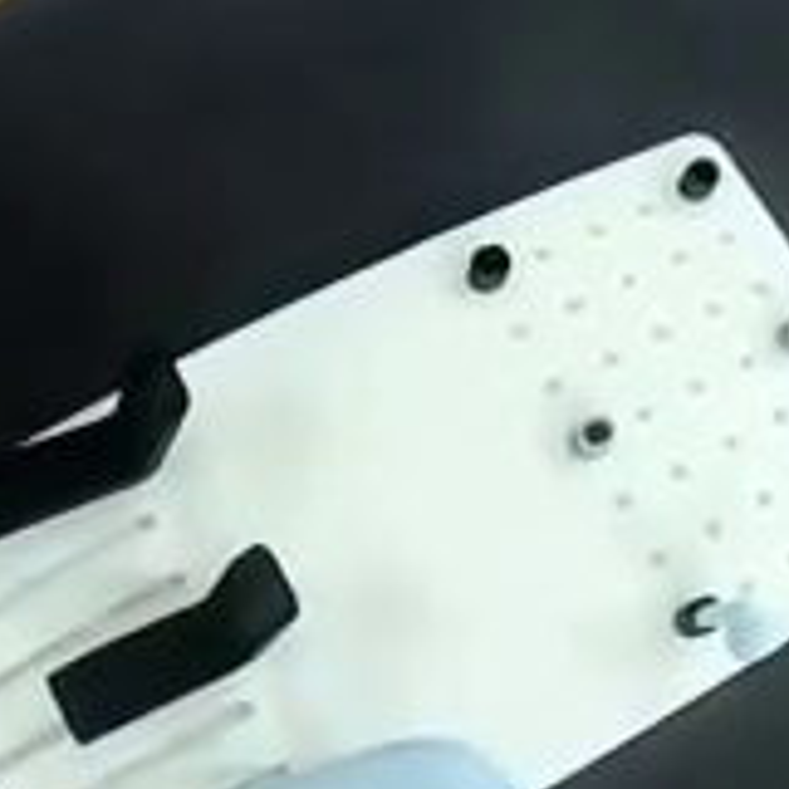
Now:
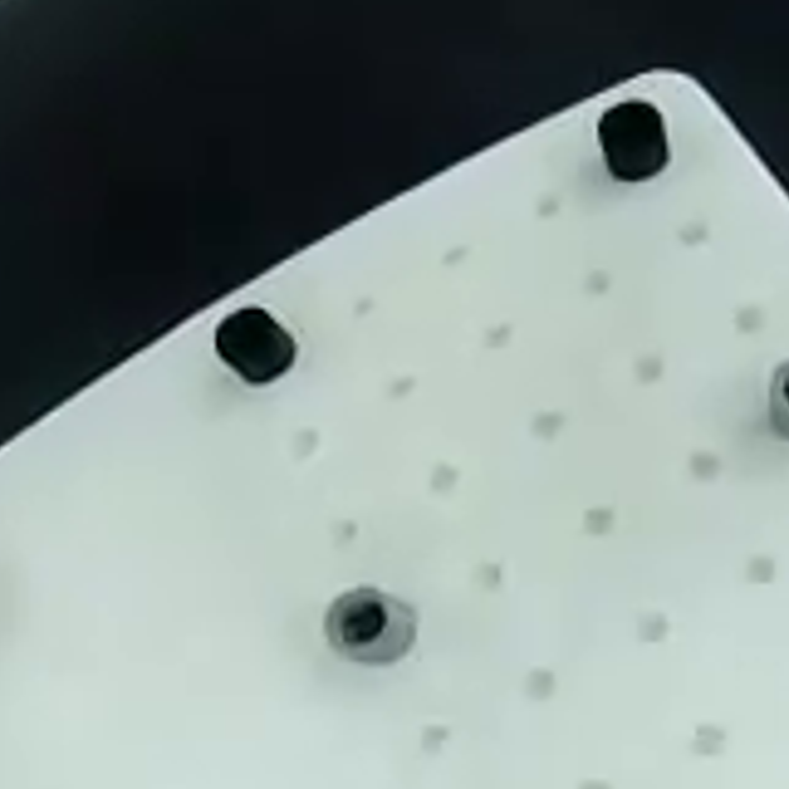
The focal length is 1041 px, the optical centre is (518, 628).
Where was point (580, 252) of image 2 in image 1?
[668, 239]
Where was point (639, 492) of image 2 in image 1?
[716, 374]
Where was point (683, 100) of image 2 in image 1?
[718, 156]
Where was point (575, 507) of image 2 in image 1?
[684, 379]
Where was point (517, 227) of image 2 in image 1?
[629, 219]
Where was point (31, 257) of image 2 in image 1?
[249, 179]
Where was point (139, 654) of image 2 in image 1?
[422, 458]
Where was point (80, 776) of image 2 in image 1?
[384, 541]
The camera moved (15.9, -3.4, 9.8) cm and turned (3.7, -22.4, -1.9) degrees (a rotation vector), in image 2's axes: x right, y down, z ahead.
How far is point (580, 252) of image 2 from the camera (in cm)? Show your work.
In image 1: (668, 239)
Lens distortion: too large to triangulate
Estimated depth ~ 18.3 cm
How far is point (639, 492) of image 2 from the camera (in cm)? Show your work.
In image 1: (716, 374)
Lens distortion: too large to triangulate
Estimated depth ~ 17.1 cm
